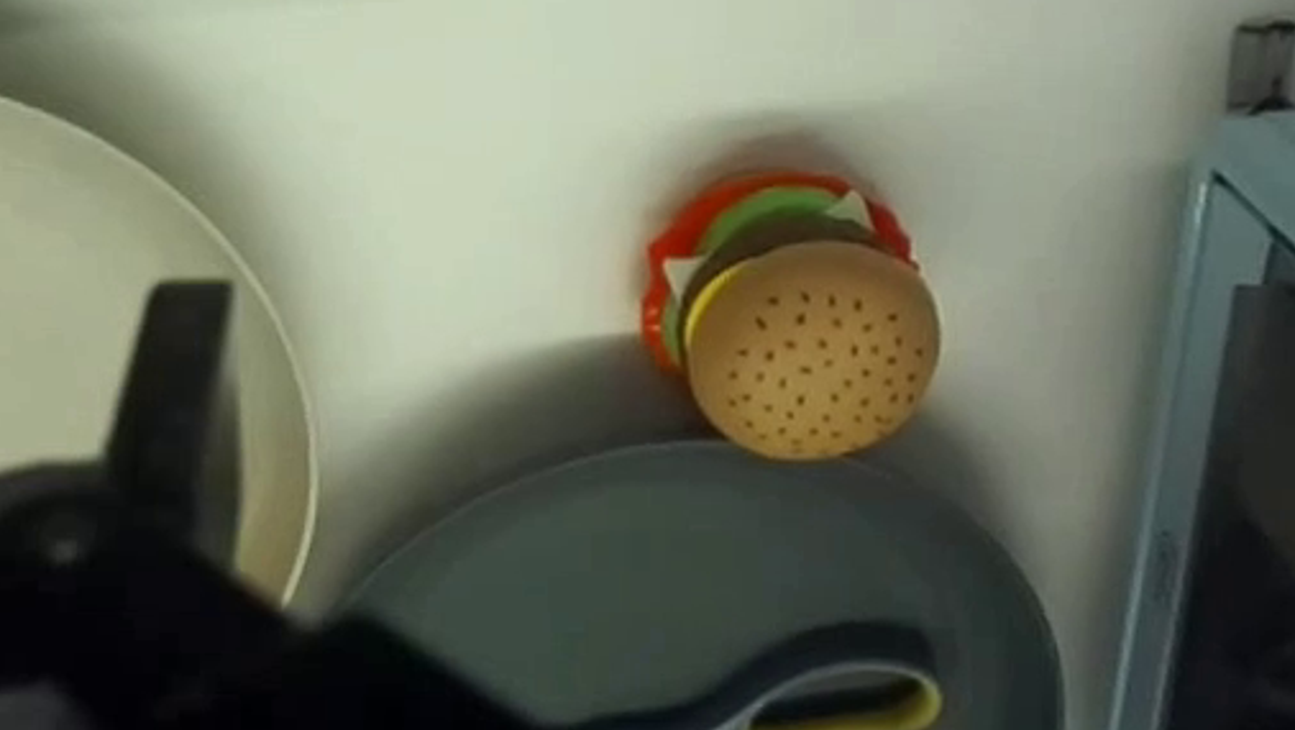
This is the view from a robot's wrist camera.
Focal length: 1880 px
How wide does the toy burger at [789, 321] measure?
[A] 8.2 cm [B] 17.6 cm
A
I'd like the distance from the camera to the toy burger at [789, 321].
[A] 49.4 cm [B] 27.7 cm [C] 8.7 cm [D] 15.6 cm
A
